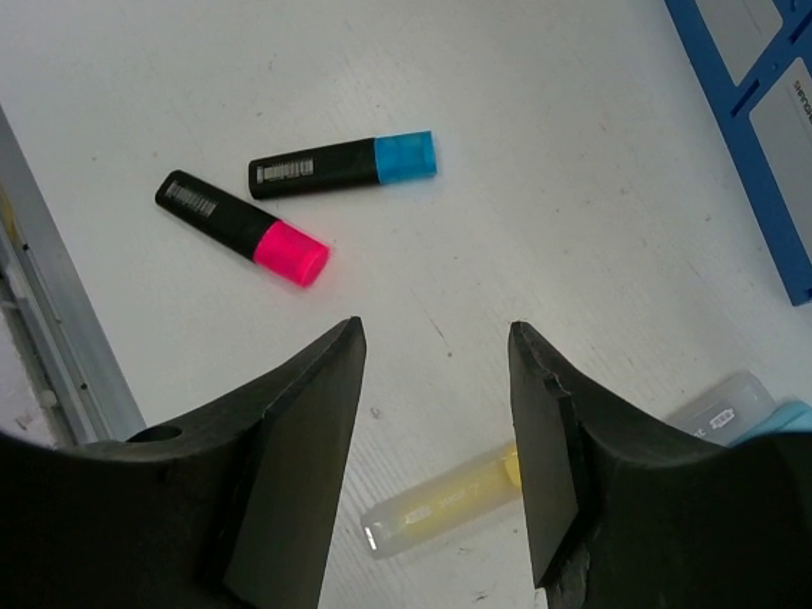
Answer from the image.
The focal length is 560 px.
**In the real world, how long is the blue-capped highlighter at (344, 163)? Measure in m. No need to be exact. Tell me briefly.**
Based on the photo, the length of the blue-capped highlighter at (344, 163) is estimated at 0.11m.

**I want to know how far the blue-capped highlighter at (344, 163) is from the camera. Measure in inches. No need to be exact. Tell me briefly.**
Along the camera's viewing axis, the blue-capped highlighter at (344, 163) is 12in out.

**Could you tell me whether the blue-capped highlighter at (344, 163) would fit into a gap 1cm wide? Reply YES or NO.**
NO

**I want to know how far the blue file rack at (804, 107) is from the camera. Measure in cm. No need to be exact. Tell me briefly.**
The z-distance from the camera to the blue file rack at (804, 107) is 25cm.

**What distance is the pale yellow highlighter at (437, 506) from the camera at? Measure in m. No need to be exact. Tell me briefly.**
The range from the camera to the pale yellow highlighter at (437, 506) is 0.27m.

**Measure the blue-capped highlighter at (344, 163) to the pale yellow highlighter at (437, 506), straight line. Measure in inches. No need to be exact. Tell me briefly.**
distance from the blue-capped highlighter at (344, 163) to the pale yellow highlighter at (437, 506) is roughly 7in

